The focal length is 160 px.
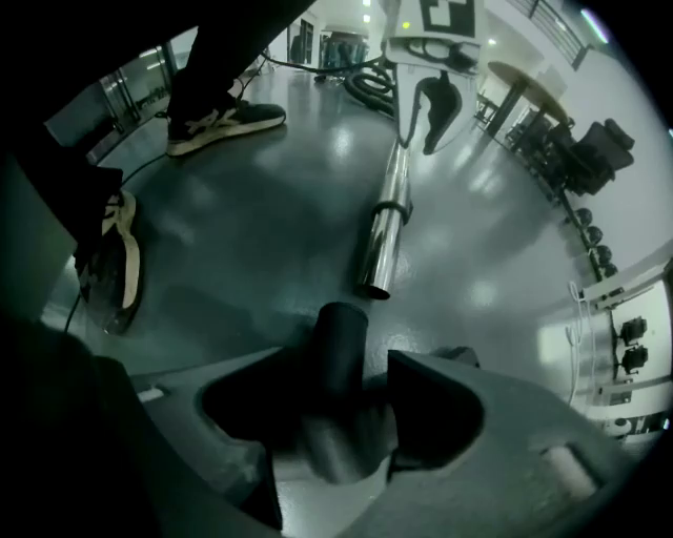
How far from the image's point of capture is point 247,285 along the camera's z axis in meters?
0.160

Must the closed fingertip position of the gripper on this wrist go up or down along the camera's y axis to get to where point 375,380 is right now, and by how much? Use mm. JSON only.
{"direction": "down", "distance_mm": 61}

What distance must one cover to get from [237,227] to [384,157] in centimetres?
31.5

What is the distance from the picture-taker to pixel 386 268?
14.1cm

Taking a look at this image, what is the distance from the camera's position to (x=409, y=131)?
0.150 meters

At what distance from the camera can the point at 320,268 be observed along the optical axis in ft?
0.582

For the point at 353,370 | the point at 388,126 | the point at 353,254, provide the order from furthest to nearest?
the point at 388,126 → the point at 353,254 → the point at 353,370

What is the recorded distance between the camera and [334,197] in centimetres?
22.3

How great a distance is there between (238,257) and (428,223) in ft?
0.903

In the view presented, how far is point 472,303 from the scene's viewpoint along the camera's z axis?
0.606 ft

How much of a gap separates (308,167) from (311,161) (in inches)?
0.89

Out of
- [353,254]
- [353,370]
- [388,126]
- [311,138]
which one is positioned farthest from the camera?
[388,126]

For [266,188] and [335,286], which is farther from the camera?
[266,188]

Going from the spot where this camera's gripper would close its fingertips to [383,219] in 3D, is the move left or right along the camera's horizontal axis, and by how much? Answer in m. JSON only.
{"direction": "right", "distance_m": 0.055}

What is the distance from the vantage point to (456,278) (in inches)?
7.71

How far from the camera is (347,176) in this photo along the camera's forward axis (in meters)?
0.246

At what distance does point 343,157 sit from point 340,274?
244mm

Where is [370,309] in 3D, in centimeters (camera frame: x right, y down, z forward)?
(3.4, 4.4, 16.6)

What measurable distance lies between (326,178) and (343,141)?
0.155 metres

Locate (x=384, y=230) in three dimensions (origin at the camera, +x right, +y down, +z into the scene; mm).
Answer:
(46, -39, 156)

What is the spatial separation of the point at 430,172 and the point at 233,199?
15.31 inches

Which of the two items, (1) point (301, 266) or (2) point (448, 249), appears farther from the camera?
(2) point (448, 249)

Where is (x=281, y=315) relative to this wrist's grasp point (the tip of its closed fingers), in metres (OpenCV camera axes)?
(-0.052, -0.005, 0.046)

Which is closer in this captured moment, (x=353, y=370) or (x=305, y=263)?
(x=353, y=370)

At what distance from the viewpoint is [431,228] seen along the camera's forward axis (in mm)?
224

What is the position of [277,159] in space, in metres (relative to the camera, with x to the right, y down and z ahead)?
(-0.116, -0.206, 0.251)

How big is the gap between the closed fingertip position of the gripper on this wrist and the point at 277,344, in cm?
6.8
